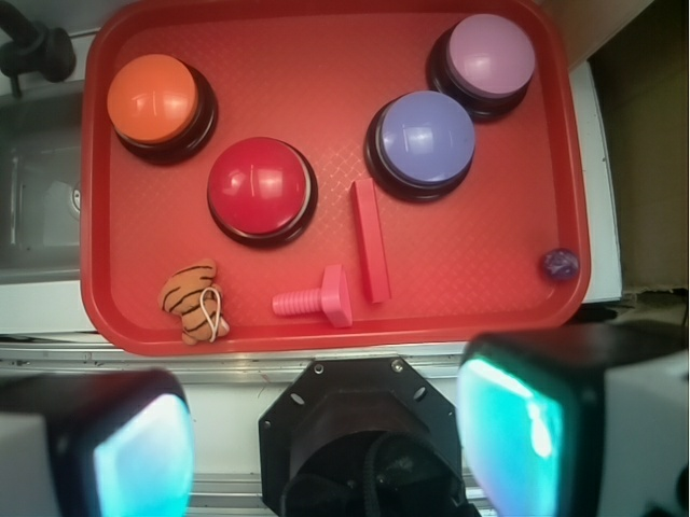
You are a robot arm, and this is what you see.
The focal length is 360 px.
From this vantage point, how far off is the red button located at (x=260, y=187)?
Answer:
257 mm
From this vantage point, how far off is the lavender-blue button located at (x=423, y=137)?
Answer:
264 mm
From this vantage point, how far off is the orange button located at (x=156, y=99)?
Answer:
262 mm
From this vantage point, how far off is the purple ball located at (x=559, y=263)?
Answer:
280 mm
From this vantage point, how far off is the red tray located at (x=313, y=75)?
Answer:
299 mm
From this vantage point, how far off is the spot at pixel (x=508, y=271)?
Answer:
293 mm
